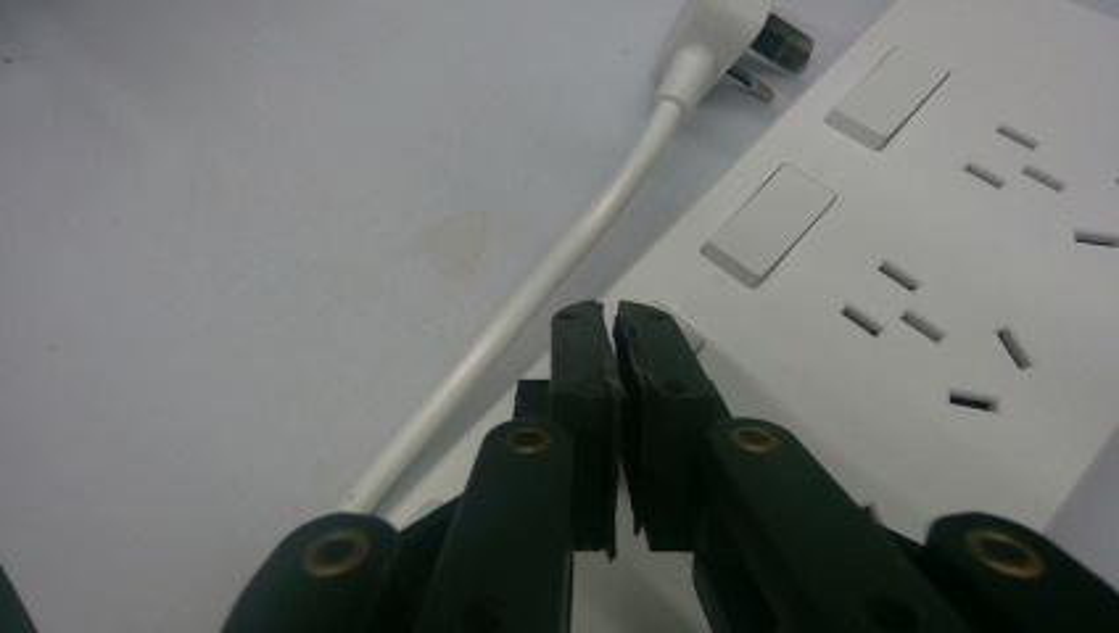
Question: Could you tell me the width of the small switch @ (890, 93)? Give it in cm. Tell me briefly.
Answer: 1.4 cm wide.

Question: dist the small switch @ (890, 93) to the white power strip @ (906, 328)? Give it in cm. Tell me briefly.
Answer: Around 5.8 cm, point to point.

